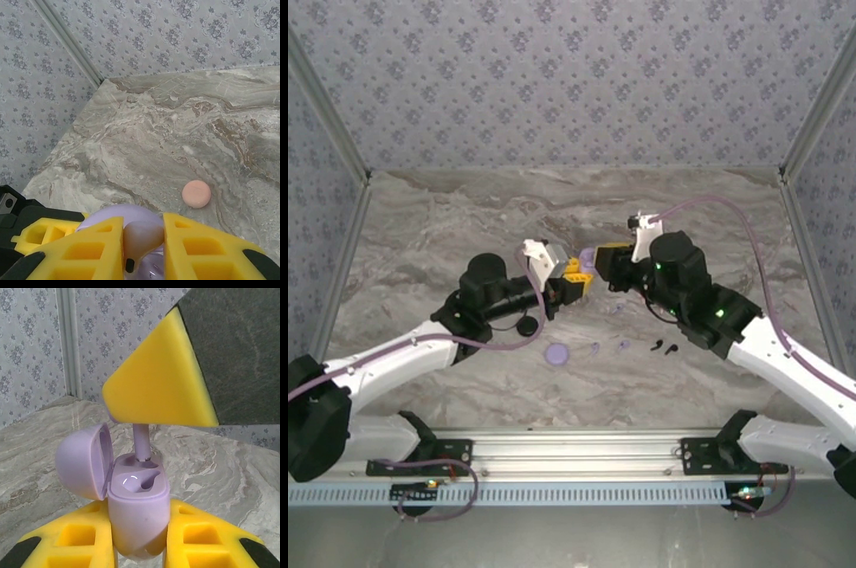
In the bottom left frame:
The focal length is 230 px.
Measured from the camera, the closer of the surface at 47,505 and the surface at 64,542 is the surface at 64,542.
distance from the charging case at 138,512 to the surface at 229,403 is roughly 4.0 centimetres
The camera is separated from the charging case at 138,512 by 6.6 centimetres.
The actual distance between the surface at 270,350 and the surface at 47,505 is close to 42.3 centimetres.
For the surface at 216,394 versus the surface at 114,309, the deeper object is the surface at 114,309.
